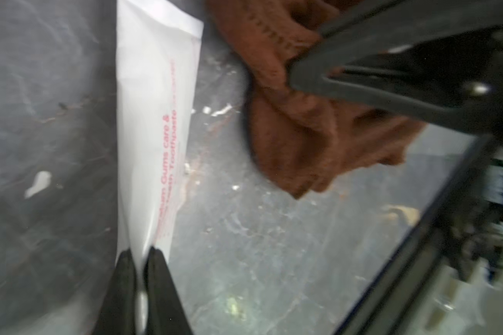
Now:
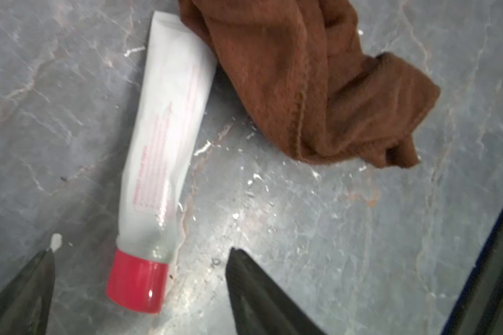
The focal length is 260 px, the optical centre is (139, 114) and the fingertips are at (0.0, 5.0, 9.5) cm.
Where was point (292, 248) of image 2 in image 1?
[274, 226]
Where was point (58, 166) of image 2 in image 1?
[58, 88]
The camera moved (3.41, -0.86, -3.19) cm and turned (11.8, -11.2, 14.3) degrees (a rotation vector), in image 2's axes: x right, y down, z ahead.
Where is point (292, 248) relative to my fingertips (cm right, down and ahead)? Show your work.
Match in image 1: (274, 226)
Lens distortion: small
Without the rotation = (274, 226) rotated by (-11.8, 11.2, -14.3) degrees = (409, 264)
Disparity in x = 409 − 292 = 117 px
Pixels from centre = 409 − 139 = 270 px
Depth = (focal length × move right − pixels from centre × move ahead) / disparity = (260 × 3.41 − 270 × (-3.19)) / 117 = (886.6 − (-861.3)) / 117 = 1747.9 / 117 = 14.9 cm
Right of the camera ≈ 8.8 cm
Down from the camera ≈ 7.3 cm
Offset = (right, down, depth) − fingertips = (8.8, 7.3, 14.9) − (0.0, 5.0, 9.5) = (8.8, 2.3, 5.4) cm
Would closing now pinch that exact spot? no
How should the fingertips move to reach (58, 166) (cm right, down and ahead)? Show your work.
Match in image 1: (58, 88)
Lens distortion: small
Without the rotation = (58, 88) rotated by (-11.8, 11.2, -14.3) degrees = (113, 155)
Disparity in x = 113 − 58 = 55 px
Pixels from centre = 113 − 139 = -26 px
Depth = (focal length × move right − pixels from centre × move ahead) / disparity = (260 × 3.41 − (-26) × (-3.19)) / 55 = (886.6 − 82.94) / 55 = 803.66 / 55 = 14.6 cm
Right of the camera ≈ -4.6 cm
Down from the camera ≈ 2.7 cm
Offset = (right, down, depth) − fingertips = (-4.6, 2.7, 14.6) − (0.0, 5.0, 9.5) = (-4.6, -2.3, 5.1) cm
Would closing now pinch that exact spot? no
